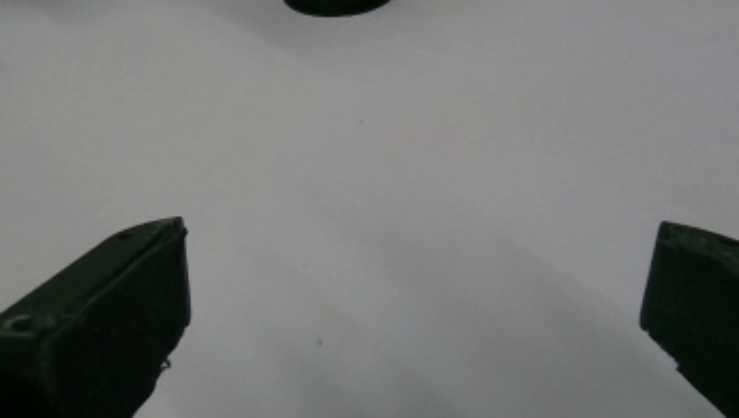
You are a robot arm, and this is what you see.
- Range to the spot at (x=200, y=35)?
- 0.300 meters
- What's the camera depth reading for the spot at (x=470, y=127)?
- 0.222 meters
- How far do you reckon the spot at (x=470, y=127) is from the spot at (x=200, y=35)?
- 0.192 meters
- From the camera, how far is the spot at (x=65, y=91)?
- 0.270 meters
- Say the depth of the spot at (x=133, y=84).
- 0.269 meters
